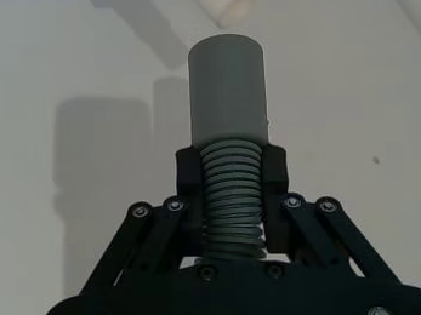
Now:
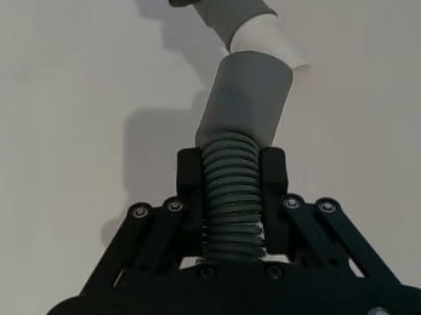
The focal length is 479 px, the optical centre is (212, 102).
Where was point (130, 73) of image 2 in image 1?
[2, 34]
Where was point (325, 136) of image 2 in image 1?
hidden
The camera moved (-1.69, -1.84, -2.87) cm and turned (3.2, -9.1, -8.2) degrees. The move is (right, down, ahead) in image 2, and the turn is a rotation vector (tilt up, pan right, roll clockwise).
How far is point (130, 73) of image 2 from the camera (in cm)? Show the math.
Match in image 1: (2, 34)
Lens distortion: small
Corrected for the turn = (2, 34) rotated by (-3.2, 9.1, 8.2) degrees = (97, 42)
Disparity in x = 97 − 130 = -33 px
Pixels from centre = 97 − 212 = -115 px
Depth = (focal length × move right − pixels from centre × move ahead) / disparity = (479 × (-1.69) − (-115) × (-2.87)) / (-33) = (-809.51 − 330.05) / (-33) = -1139.56 / (-33) = 34.5 cm
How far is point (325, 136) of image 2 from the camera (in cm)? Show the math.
Match in image 1: hidden, so can't triangulate
Estimated depth ≈ 37.3 cm
